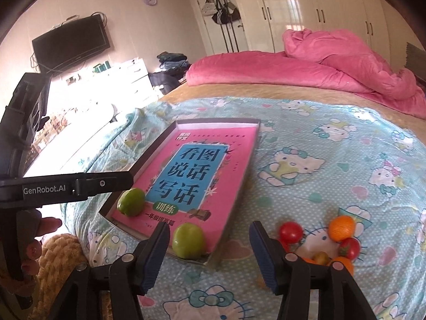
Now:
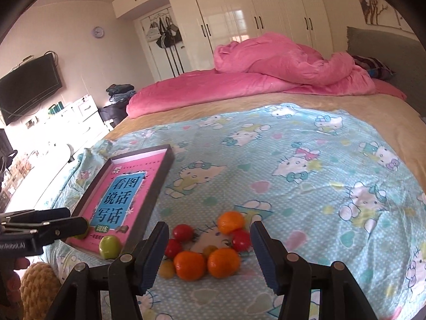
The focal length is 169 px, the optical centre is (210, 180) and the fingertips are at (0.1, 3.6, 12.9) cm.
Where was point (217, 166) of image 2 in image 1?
[315, 158]
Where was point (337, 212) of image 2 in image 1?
[414, 235]
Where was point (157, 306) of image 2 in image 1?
out of view
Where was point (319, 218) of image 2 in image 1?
[404, 237]
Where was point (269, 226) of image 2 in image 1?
[369, 237]
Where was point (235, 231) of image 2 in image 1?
[349, 239]
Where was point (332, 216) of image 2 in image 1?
[411, 237]
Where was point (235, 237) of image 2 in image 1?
[351, 246]
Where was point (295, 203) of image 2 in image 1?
[388, 218]
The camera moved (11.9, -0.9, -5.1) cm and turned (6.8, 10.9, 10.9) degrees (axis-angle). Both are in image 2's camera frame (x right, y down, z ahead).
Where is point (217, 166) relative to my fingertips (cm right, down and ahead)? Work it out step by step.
Same point in image 1: (315, 158)
Lens distortion: too large to triangulate
Depth ≈ 35.4 cm
Right of the camera = (x − centre x) × depth ÷ focal length = (217 − 210) × 35.4 ÷ 169 = 1.5 cm
Down from the camera = (y − centre y) × depth ÷ focal length = (166 − 180) × 35.4 ÷ 169 = -2.9 cm
Offset = (right, down, depth) − fingertips = (1.5, -2.9, 35.4) − (0.1, 3.6, 12.9) = (1.4, -6.5, 22.5) cm
Between the fingers? no
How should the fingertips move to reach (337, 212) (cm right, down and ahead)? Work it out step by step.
Same point in image 1: (414, 235)
Lens distortion: too large to triangulate
Depth ≈ 19.6 cm
Right of the camera ≈ 18.9 cm
Down from the camera ≈ 4.8 cm
Offset = (right, down, depth) − fingertips = (18.9, 4.8, 19.6) − (0.1, 3.6, 12.9) = (18.8, 1.2, 6.7) cm
Between the fingers? no
